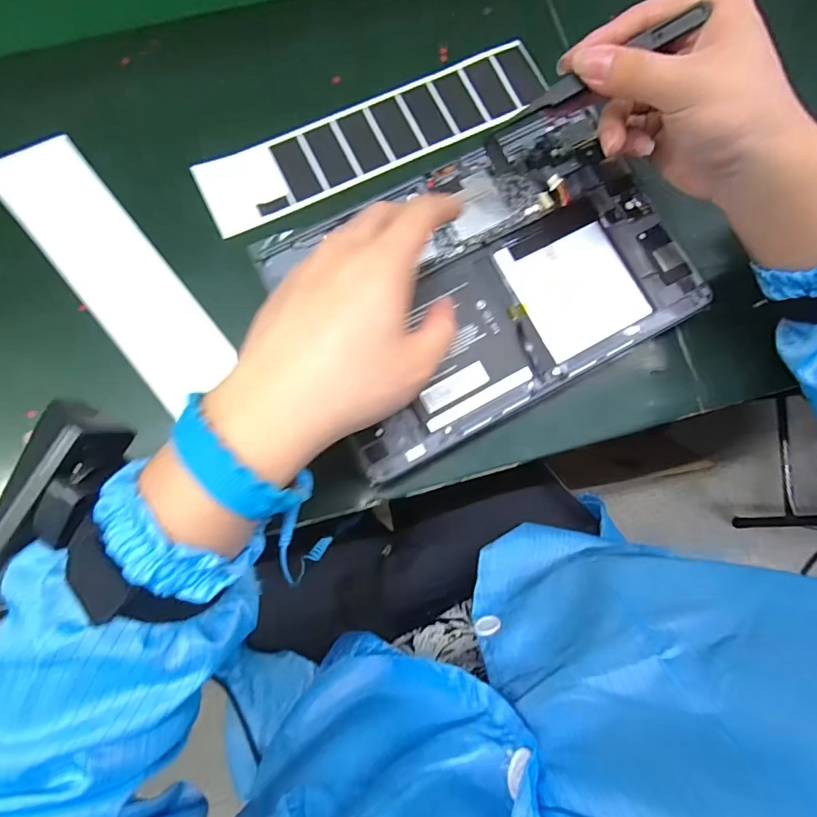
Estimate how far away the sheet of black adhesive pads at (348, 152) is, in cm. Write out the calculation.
Opposite edges: (204, 203), (542, 74)
Actual size: about 26.8 cm
Size in pixels = sqrt((542 - 204)^2 + (203 - 74)^2) = 362 px
Focal length: about 450 px
Depth = focal length * actual size / size in pixels = 450 * 26.8 / 362 = 33.3 cm
